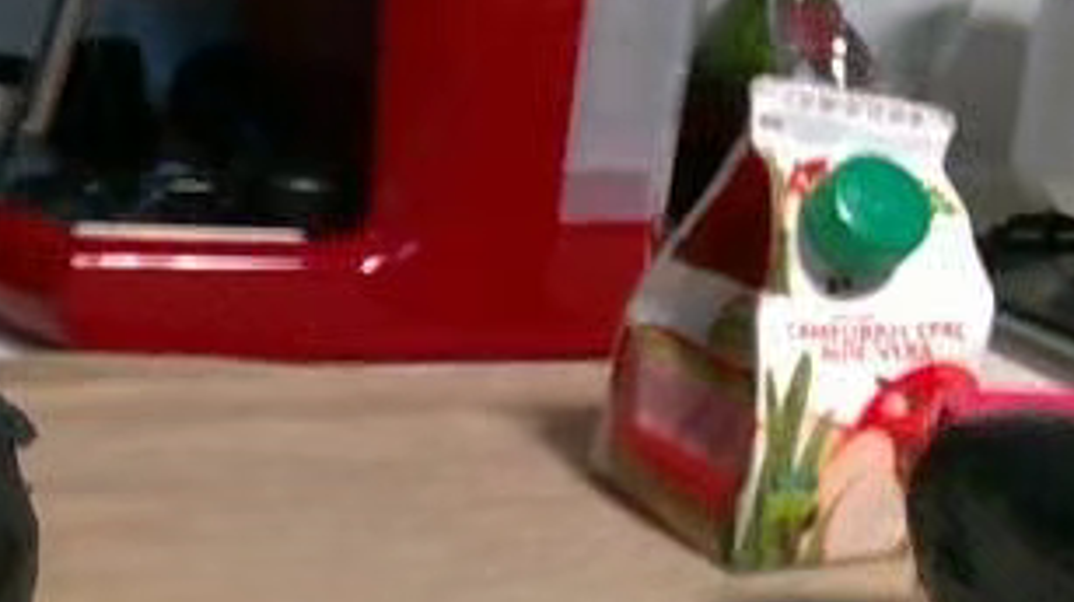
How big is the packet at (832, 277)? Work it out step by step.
Actual span: about 12.7 cm
Opposite edges: (711, 553), (911, 102)
Span in pixels = sqrt((911 - 711)^2 + (553 - 102)^2) = 493 px
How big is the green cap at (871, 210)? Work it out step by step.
Actual span: about 3.1 cm
Opposite edges: (819, 263), (908, 174)
Span in pixels = sqrt((908 - 819)^2 + (263 - 174)^2) = 126 px
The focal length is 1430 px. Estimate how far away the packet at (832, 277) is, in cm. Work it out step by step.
Distance from the camera = focal length * actual span / span in pixels = 1430 * 12.7 / 493 = 36.8 cm
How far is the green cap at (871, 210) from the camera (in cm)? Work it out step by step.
Distance from the camera = focal length * actual span / span in pixels = 1430 * 3.1 / 126 = 35.2 cm
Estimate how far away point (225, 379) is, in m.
0.447
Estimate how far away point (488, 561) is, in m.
0.341
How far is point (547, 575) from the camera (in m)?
0.338
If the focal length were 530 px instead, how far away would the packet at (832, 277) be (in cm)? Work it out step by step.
Distance from the camera = focal length * actual span / span in pixels = 530 * 12.7 / 493 = 13.7 cm
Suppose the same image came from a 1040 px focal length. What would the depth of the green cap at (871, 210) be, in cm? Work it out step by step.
Distance from the camera = focal length * actual span / span in pixels = 1040 * 3.1 / 126 = 25.6 cm
